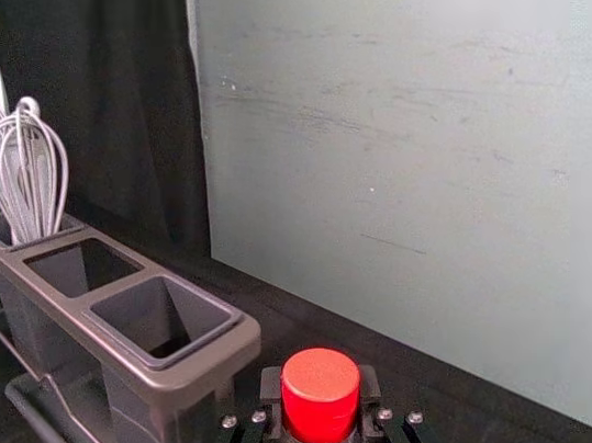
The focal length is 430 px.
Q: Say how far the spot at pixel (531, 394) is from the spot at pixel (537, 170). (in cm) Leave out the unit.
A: 36.9
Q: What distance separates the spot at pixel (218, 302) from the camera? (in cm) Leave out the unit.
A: 21.7
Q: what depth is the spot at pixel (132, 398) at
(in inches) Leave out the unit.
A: 8.1
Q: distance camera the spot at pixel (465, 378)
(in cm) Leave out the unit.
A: 40.0
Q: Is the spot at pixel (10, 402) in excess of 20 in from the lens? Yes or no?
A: No.
